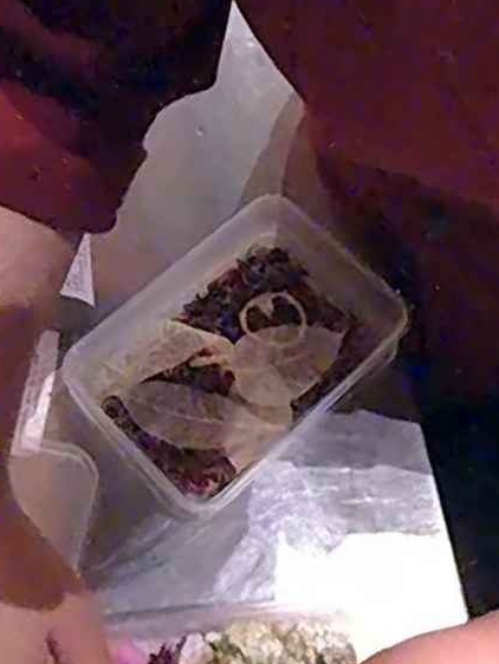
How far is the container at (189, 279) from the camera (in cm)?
48.2
